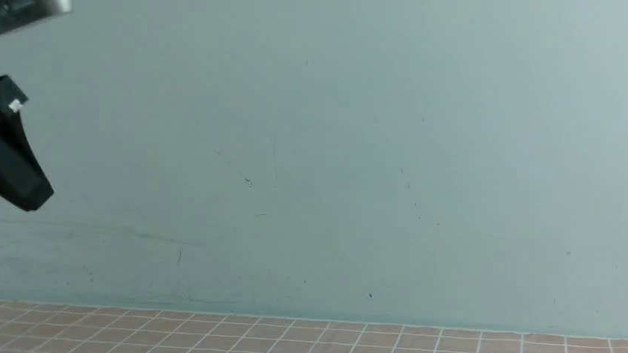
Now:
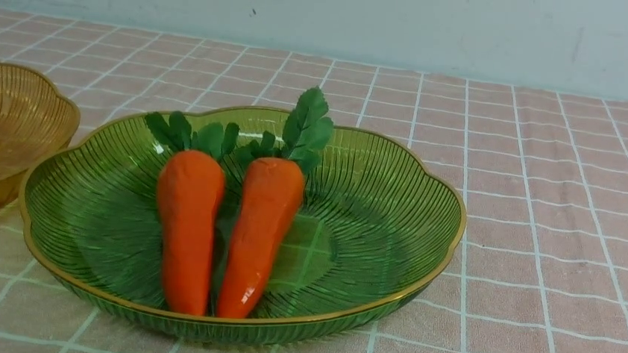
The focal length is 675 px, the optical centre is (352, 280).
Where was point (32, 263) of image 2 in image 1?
out of view
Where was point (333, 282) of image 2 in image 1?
out of view
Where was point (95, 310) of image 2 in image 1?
out of view
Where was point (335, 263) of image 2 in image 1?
out of view
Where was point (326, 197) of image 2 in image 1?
out of view
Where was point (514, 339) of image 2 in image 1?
out of view
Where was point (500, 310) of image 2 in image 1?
out of view
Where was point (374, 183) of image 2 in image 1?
out of view
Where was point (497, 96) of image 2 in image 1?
[595, 352]
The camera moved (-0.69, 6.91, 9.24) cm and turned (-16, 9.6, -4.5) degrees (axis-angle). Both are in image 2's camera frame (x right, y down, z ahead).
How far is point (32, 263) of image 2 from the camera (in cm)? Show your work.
Match in image 1: out of view, so can't triangulate
Depth by eye: about 38.0 cm
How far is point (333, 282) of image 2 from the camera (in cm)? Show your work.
Match in image 1: out of view, so can't triangulate
Depth by eye: about 39.4 cm
